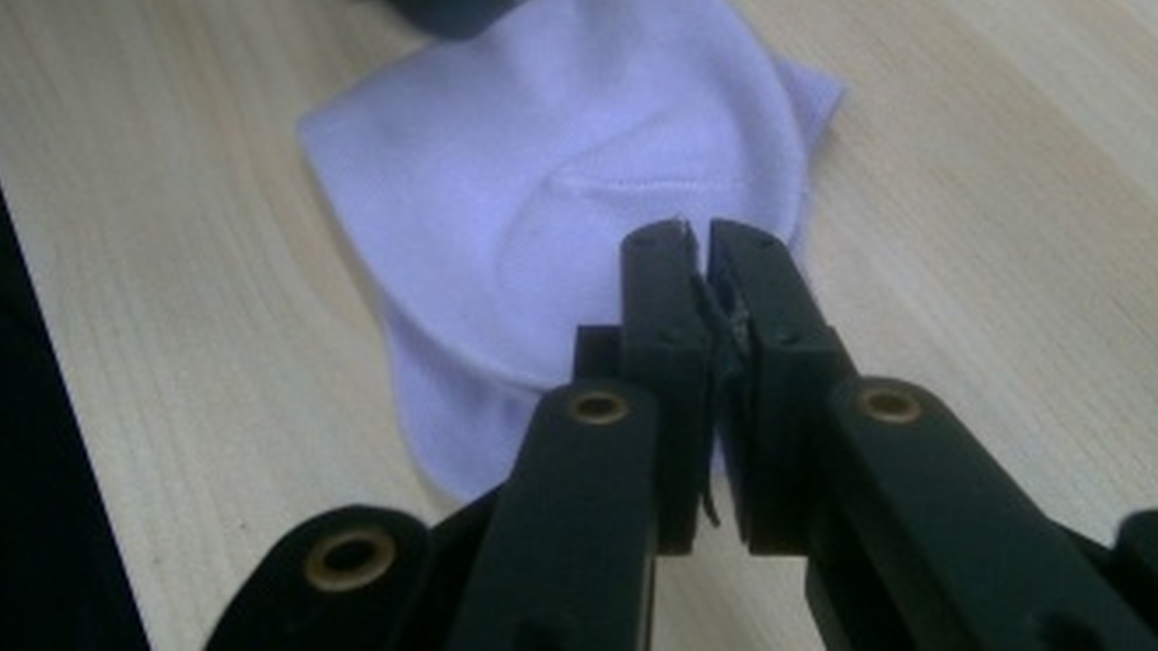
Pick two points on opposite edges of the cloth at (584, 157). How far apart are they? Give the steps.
Actual size ≈ 8.3 cm
Endpoints: (382, 315), (750, 29)
Size in pixels = √((750 − 382)² + (315 − 29)²) = 466 px
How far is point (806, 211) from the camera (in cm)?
14.4
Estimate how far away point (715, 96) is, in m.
0.112
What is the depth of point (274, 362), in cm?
14.5
